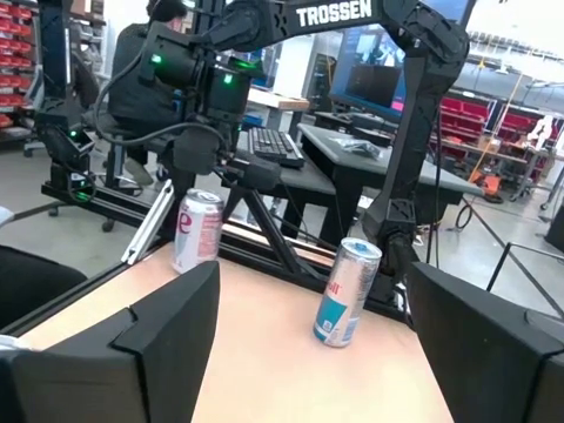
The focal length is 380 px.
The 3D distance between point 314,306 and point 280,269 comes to 3.6 in.
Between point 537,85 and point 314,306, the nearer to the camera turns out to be point 314,306.
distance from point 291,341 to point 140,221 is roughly 15.0 in
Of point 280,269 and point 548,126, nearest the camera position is point 280,269.
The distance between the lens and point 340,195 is 42.5 in.
